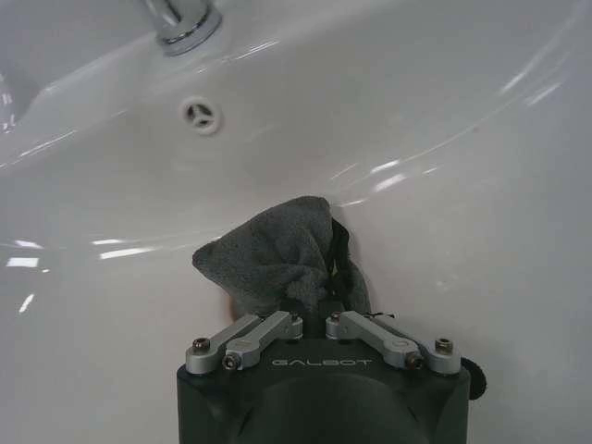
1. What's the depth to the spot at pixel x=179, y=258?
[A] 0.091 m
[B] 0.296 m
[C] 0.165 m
B
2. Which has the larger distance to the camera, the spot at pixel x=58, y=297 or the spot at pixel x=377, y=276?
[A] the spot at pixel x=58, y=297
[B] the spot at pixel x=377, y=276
A
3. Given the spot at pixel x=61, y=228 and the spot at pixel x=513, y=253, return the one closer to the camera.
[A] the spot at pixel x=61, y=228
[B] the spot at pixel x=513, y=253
B
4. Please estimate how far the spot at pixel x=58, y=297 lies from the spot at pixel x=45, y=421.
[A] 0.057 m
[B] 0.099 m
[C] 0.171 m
B
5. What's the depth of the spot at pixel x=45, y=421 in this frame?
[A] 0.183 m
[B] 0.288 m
B
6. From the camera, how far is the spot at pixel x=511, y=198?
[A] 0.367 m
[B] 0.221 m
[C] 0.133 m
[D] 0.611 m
B
